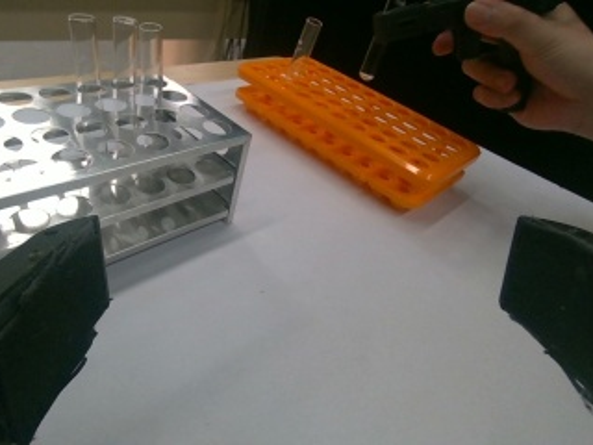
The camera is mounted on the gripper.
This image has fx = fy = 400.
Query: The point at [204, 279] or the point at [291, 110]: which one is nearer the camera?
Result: the point at [204, 279]
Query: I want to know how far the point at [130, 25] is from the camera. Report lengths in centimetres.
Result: 24.2 cm
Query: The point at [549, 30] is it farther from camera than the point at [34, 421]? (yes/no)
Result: yes
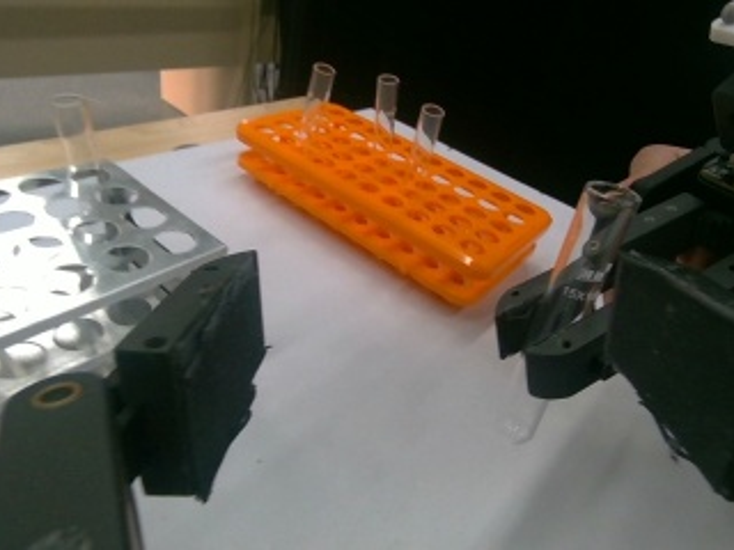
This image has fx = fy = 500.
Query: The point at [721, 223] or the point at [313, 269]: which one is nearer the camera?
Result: the point at [721, 223]
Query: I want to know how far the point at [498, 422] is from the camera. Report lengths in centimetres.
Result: 27.6 cm
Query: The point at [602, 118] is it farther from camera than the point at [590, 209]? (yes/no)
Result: yes
